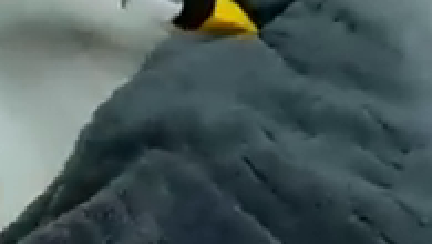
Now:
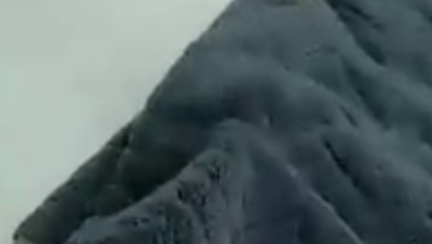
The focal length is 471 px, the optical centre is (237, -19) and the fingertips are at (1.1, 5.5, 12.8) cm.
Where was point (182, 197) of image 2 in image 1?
[86, 214]
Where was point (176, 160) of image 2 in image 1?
[96, 188]
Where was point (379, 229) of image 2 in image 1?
[300, 232]
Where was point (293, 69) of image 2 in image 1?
[216, 96]
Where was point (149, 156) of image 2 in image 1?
[78, 189]
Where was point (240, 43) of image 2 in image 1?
[165, 80]
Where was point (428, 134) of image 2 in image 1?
[361, 135]
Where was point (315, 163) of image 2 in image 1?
[236, 179]
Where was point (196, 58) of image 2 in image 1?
[122, 98]
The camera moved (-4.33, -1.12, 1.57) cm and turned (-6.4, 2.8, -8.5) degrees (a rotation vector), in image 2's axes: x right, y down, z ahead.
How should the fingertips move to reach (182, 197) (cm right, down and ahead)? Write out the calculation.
Same point in image 1: (86, 214)
Lens distortion: too large to triangulate
Depth by eye ≈ 12.0 cm
Right of the camera ≈ -1.5 cm
Down from the camera ≈ 6.0 cm
Offset = (right, down, depth) - fingertips = (-1.5, 6.0, 12.0) - (1.1, 5.5, 12.8) = (-2.6, 0.5, -0.8) cm
Between the fingers? maybe
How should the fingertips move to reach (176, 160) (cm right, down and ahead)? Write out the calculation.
Same point in image 1: (96, 188)
Lens distortion: too large to triangulate
Depth by eye ≈ 15.5 cm
Right of the camera ≈ -2.2 cm
Down from the camera ≈ 6.2 cm
Offset = (right, down, depth) - fingertips = (-2.2, 6.2, 15.5) - (1.1, 5.5, 12.8) = (-3.3, 0.7, 2.7) cm
Between the fingers? no
